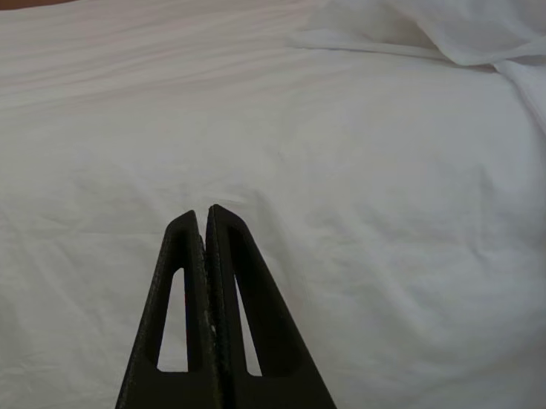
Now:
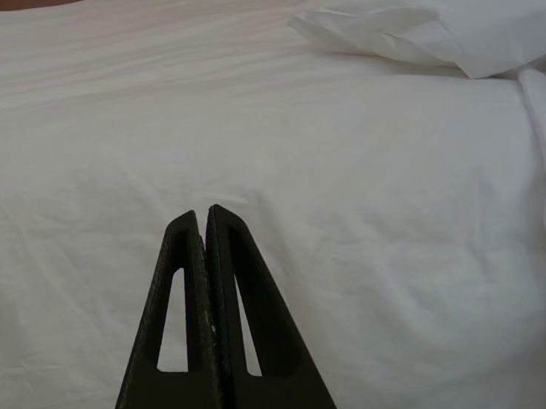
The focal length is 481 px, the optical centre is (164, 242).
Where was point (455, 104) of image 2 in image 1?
[455, 101]
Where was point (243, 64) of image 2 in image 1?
[243, 62]
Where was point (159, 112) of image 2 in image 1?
[158, 111]
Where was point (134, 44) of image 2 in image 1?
[134, 42]
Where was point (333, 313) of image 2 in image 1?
[333, 313]
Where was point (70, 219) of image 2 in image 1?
[69, 219]
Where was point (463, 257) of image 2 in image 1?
[464, 256]
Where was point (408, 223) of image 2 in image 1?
[408, 222]
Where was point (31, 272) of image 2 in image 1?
[30, 272]
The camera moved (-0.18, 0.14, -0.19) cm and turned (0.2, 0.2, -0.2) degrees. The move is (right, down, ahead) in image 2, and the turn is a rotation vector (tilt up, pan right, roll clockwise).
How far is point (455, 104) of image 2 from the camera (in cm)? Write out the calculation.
In image 1: (455, 101)
Lens distortion: small
Without the rotation = (455, 101) rotated by (-0.2, -0.2, 0.2) degrees = (453, 104)
Parallax in x = 453 − 455 = -2 px, too small to triangulate
Estimated depth ≈ 42.5 cm
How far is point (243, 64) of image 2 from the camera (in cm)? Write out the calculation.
In image 1: (243, 62)
Lens distortion: small
Without the rotation = (243, 62) rotated by (-0.2, -0.2, 0.2) degrees = (242, 64)
Parallax in x = 242 − 243 = -1 px, too small to triangulate
Estimated depth ≈ 65.8 cm
